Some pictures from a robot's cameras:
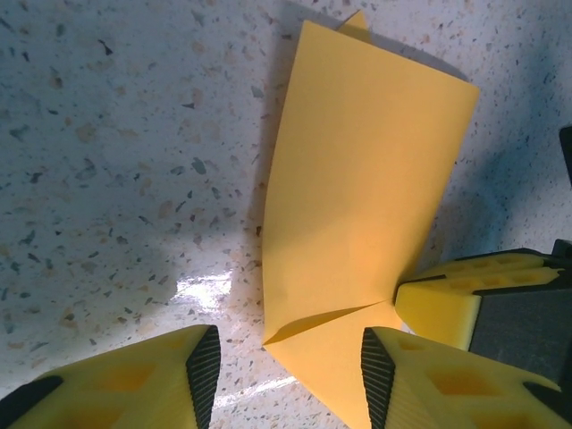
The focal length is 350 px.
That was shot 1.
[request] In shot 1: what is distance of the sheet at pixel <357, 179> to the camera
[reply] 5.1 inches
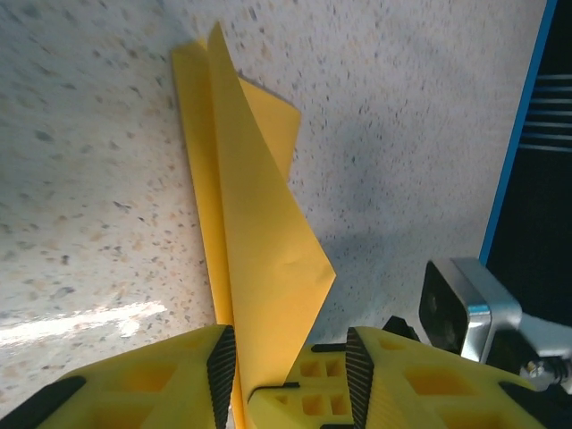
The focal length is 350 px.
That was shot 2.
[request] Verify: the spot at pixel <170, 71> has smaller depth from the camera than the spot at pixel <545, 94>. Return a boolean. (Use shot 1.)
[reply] true
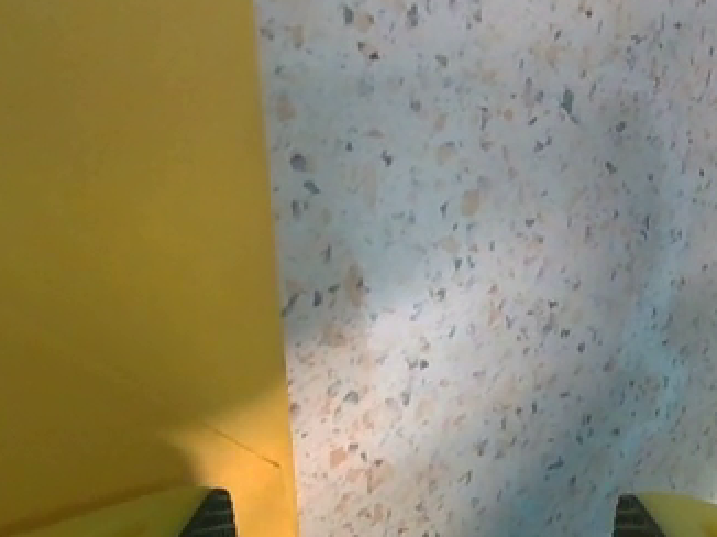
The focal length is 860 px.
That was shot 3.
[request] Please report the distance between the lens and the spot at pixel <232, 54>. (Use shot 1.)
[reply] 3.6 inches
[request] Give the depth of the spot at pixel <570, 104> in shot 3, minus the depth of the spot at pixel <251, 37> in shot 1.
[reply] 1.7 inches
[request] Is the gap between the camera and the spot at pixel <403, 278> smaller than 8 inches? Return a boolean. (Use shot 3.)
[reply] true
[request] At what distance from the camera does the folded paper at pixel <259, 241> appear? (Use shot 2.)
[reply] 5.1 inches
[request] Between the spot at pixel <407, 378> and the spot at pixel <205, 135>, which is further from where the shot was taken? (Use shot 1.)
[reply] the spot at pixel <205, 135>
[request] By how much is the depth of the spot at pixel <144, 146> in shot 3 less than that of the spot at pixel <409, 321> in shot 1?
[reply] 3.0 inches
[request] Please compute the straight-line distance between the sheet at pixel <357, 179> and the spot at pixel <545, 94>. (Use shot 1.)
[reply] 5.6 inches
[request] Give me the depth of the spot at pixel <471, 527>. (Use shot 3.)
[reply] 5.7 inches
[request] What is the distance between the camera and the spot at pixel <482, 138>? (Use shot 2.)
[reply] 16.2 inches
